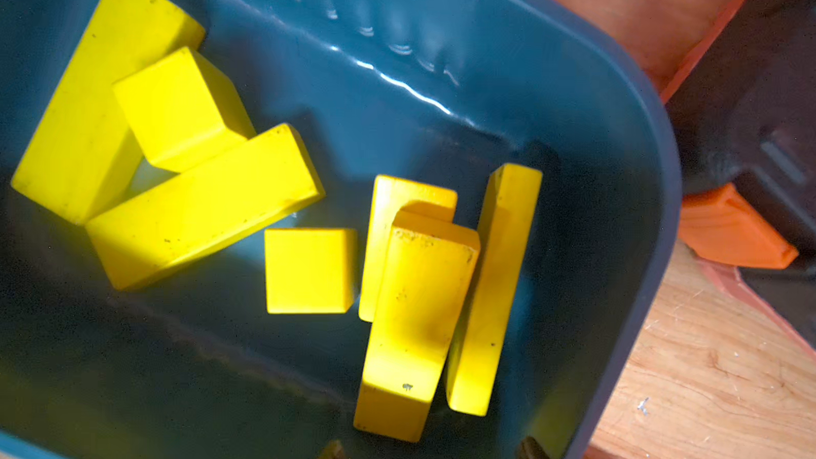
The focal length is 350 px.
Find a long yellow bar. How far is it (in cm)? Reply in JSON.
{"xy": [431, 255], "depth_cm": 11.5}
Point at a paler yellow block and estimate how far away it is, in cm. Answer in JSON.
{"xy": [81, 159], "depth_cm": 13.4}
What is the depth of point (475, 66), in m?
0.124
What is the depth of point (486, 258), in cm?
12.8
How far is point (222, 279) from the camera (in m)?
0.155
